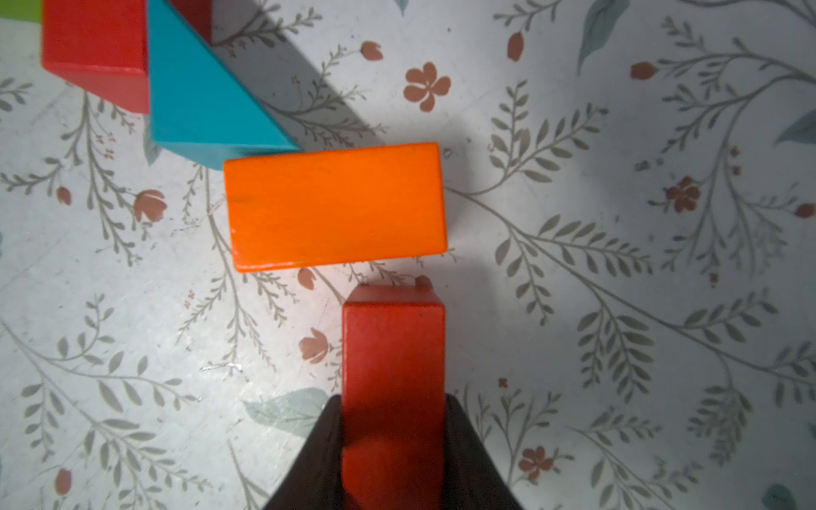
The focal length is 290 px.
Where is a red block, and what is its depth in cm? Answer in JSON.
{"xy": [392, 317], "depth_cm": 7.8}
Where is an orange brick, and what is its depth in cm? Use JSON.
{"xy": [332, 206], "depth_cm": 8.0}
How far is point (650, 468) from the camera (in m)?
0.114
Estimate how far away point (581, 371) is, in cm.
11.2
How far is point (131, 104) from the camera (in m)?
0.097
